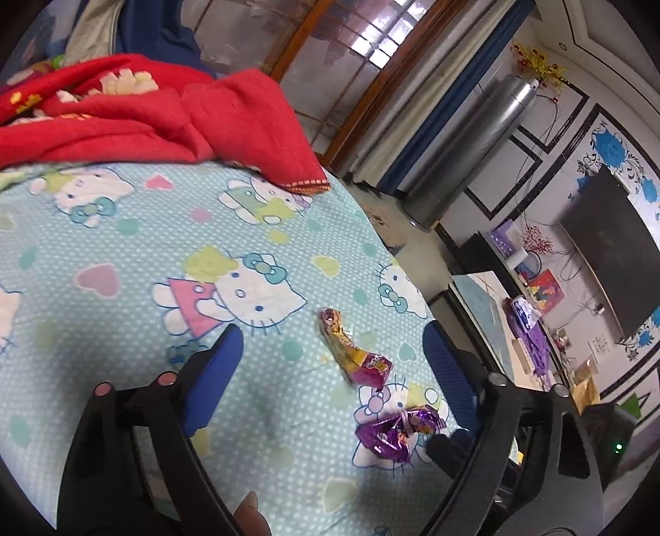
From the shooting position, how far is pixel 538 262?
1.602 metres

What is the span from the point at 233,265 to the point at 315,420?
14.8cm

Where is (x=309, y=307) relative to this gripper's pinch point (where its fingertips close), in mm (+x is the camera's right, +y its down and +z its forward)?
(-19, 6, 103)

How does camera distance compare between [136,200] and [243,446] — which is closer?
[243,446]

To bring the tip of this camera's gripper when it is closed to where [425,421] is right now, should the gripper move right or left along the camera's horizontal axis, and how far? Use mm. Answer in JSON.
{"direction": "right", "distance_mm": 81}

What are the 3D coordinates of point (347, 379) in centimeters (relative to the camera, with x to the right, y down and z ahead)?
(1.5, 10.0, 20.1)

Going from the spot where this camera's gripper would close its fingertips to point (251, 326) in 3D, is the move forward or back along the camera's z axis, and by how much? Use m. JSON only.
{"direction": "forward", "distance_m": 0.058}

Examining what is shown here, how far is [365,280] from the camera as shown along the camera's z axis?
306mm

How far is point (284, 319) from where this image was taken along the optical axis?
210 mm

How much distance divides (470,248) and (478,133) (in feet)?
3.256

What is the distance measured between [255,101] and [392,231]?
1101 millimetres

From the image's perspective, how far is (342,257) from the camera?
31.3cm

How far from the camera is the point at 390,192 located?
208.4 centimetres

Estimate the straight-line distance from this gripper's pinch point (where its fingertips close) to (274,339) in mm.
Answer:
79

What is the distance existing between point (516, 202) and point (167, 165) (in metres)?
2.463

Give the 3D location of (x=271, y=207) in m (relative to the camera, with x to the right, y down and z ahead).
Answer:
(-0.071, -0.068, 0.301)

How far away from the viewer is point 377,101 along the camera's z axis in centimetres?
164.6

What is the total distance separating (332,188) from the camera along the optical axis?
1.307 feet

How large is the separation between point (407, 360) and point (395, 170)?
6.363ft

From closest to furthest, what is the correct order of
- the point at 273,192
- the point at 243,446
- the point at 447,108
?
the point at 243,446 < the point at 273,192 < the point at 447,108

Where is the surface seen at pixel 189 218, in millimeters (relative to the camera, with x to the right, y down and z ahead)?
(-138, -44, 220)

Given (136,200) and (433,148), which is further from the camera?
(433,148)

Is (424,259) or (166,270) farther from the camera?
(424,259)

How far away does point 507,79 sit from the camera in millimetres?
1347

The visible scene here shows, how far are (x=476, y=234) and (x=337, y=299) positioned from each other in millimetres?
1884

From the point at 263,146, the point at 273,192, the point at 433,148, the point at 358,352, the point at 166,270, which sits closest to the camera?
the point at 166,270

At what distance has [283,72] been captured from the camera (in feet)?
3.931
